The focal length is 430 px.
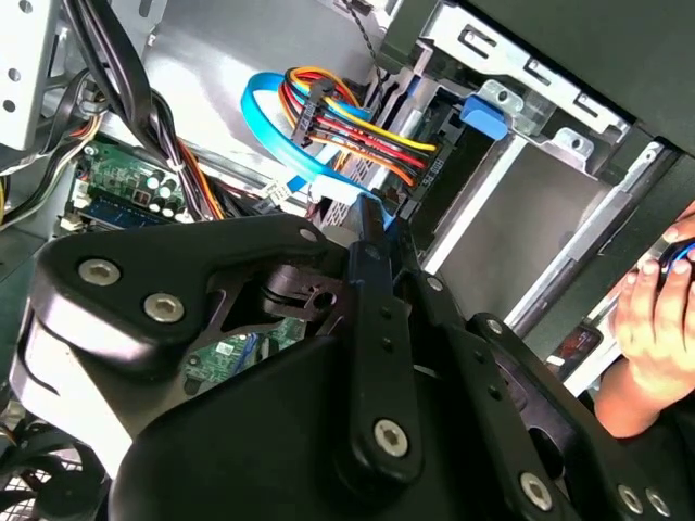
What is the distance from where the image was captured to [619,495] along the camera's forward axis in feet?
0.253

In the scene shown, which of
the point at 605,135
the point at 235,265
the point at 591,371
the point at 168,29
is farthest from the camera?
the point at 591,371

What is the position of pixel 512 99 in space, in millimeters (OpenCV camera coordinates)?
(58, -55, 149)

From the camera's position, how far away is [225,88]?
286mm

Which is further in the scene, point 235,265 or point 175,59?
point 175,59

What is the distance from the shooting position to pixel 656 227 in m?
0.161

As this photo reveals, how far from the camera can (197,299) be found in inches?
2.93

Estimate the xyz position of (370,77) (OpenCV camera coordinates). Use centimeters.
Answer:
(1.6, -11.5, 27.3)

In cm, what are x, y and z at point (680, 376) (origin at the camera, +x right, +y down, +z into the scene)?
(30.3, 10.7, 38.6)

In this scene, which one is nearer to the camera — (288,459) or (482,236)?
(288,459)

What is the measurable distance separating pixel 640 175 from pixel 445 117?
75 mm

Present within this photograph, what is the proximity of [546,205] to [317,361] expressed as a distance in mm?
181

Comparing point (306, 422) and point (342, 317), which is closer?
point (306, 422)

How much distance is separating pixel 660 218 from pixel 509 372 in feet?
0.333

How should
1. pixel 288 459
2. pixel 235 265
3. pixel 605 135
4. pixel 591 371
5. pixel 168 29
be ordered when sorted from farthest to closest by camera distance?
pixel 591 371
pixel 168 29
pixel 605 135
pixel 235 265
pixel 288 459

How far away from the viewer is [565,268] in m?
0.175

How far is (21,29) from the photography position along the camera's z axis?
0.404 ft

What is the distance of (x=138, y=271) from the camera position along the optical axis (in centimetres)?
7.3

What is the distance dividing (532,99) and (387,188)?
6.2 cm

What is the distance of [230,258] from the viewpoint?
8.9cm

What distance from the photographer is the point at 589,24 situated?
0.417ft

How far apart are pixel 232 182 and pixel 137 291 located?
0.848ft

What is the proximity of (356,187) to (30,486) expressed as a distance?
33.5 centimetres
